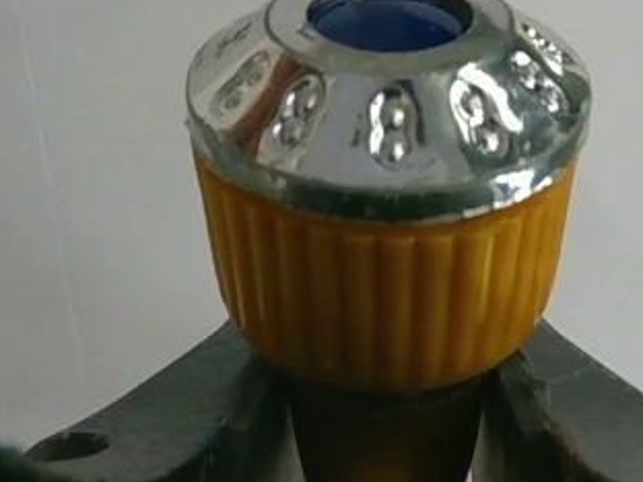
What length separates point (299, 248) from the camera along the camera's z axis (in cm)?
8.6

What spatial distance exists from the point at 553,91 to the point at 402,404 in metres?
0.038

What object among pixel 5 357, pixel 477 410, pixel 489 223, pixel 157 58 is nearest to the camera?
pixel 489 223

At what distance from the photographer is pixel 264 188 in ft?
0.273

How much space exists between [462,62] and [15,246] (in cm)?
49.6

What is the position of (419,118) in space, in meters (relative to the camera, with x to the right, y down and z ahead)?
(0.009, -0.011, 0.080)

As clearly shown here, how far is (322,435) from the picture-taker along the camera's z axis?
105 millimetres

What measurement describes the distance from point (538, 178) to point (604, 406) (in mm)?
23

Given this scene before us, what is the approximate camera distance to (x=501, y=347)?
96mm

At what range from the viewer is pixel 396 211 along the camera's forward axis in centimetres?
8.0

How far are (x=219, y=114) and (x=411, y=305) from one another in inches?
1.04

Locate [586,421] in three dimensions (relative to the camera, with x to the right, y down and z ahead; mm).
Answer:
(24, 16, 80)

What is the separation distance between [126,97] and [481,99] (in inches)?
18.18

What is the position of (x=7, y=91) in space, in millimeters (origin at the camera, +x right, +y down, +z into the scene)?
(-175, -85, 513)

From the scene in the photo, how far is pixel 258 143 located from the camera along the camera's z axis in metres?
0.083

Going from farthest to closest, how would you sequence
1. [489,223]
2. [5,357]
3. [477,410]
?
[5,357], [477,410], [489,223]

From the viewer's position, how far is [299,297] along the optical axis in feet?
0.297

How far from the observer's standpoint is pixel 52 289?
55.0 cm

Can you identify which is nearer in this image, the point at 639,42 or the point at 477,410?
the point at 477,410

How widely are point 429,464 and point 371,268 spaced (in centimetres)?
3.2

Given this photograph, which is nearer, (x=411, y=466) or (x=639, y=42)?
(x=411, y=466)

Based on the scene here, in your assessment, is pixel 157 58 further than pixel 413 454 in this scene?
Yes

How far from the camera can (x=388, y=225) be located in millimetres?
81
